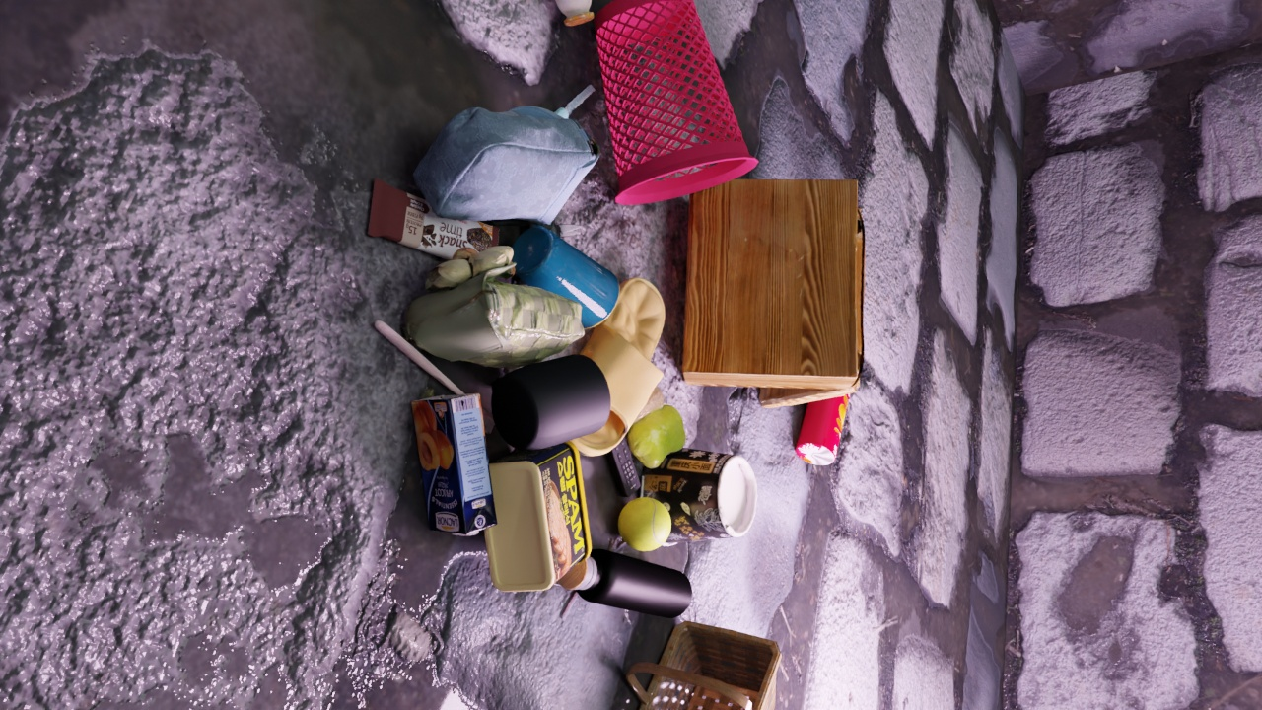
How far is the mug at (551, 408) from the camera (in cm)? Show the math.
Edge pixels: (492, 419), (609, 387)
Real span ≈ 12.4 cm
Apparent span = √((609 - 492)² + (419 - 387)²) = 121 px
Focal length ≈ 900 px
Depth = focal length × real span / apparent span = 900 × 12.4 / 121 = 92.2 cm
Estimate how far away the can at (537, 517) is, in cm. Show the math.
Edge pixels: (539, 450), (539, 591)
Real span ≈ 14.4 cm
Apparent span = 591 - 450 = 141 px
Depth = focal length × real span / apparent span = 900 × 14.4 / 141 = 91.9 cm
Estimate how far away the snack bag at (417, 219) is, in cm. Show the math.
Edge pixels: (371, 190), (501, 242)
Real span ≈ 13.9 cm
Apparent span = √((501 - 371)² + (242 - 190)²) = 140 px
Depth = focal length × real span / apparent span = 900 × 13.9 / 140 = 89.4 cm
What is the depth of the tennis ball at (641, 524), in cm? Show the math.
Edge pixels: (644, 496), (644, 552)
Real span ≈ 6.8 cm
Apparent span = 552 - 496 = 56 px
Depth = focal length × real span / apparent span = 900 × 6.8 / 56 = 109.3 cm
